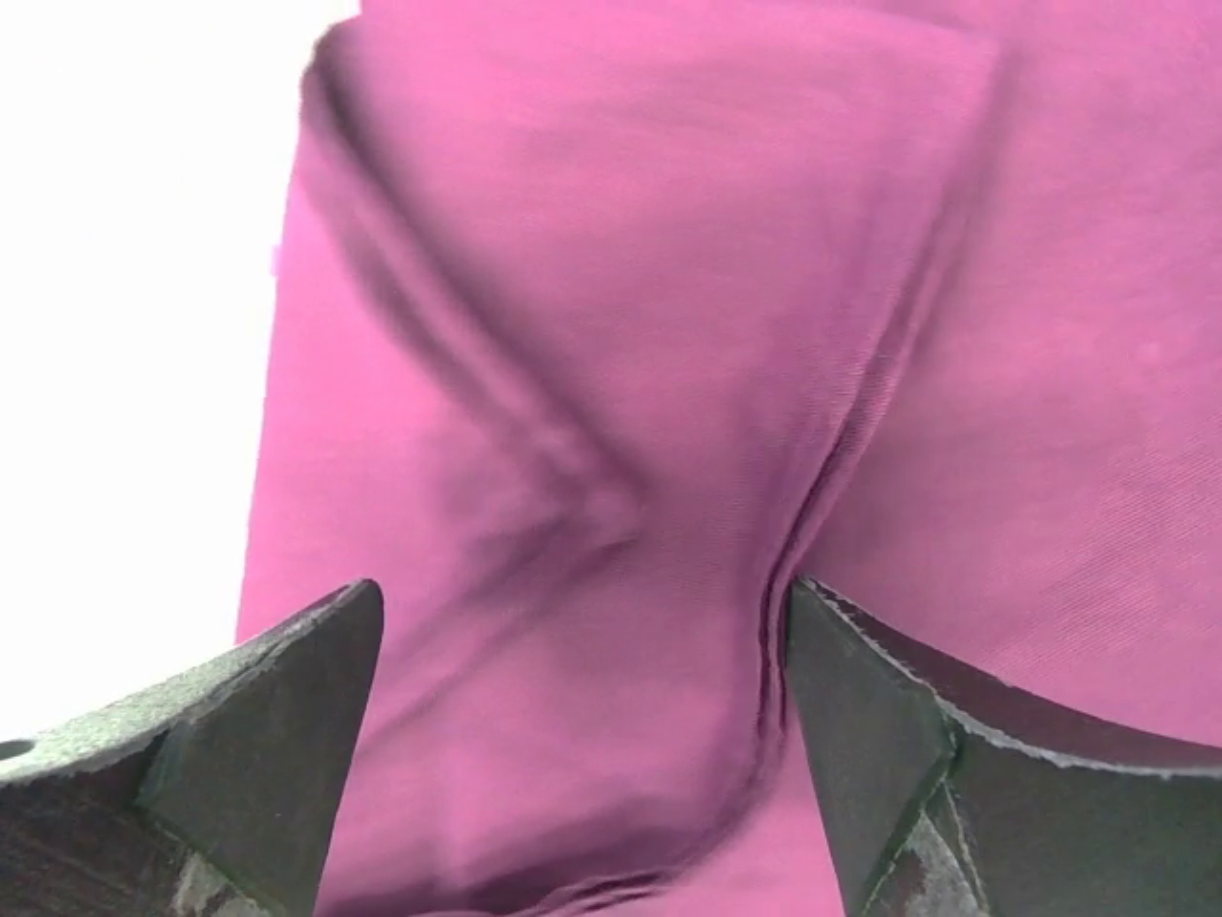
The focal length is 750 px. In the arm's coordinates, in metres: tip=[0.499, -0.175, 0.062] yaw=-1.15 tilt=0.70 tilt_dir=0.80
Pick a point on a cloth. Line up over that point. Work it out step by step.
Cloth: at (625, 258)
Where the gripper would land: (619, 549)
Error right in the picture ≈ 0.001 m
Error up in the picture ≈ 0.064 m
Picture right, in the arm's axes = (cos(yaw), sin(yaw)) = (cos(-1.15), sin(-1.15)) = (0.408, -0.913)
Picture up, in the arm's axes = (-sin(yaw), cos(yaw)) = (0.913, 0.408)
Move = error right × picture right + error up × picture up = 0.001 × (0.408, -0.913) + 0.064 × (0.913, 0.408) = (0.059, 0.025) m
New position = tip + move = (0.499, -0.175) + (0.059, 0.025) = (0.558, -0.150) m
Length of the move = √(0.059² + 0.025²) = 0.064 m
Lined up already (within 0.02 m)? 0.064 ≥ 0.02, so no
